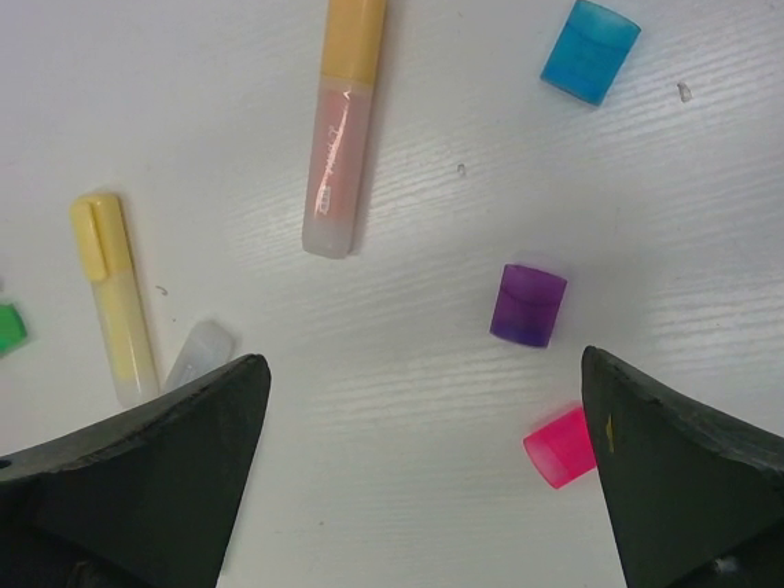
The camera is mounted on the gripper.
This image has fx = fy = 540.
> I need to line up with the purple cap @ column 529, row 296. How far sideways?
41 millimeters right, more or less.
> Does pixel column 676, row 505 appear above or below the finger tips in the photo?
Pixel column 676, row 505 appears below the finger tips in the photo.
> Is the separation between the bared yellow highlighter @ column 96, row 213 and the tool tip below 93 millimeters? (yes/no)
No
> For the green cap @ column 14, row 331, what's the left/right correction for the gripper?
I'd say 247 millimeters left.
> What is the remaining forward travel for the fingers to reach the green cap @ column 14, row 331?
107 millimeters or so.
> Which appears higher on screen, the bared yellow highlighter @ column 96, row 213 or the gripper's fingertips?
In the image, the bared yellow highlighter @ column 96, row 213 appears higher than the gripper's fingertips.
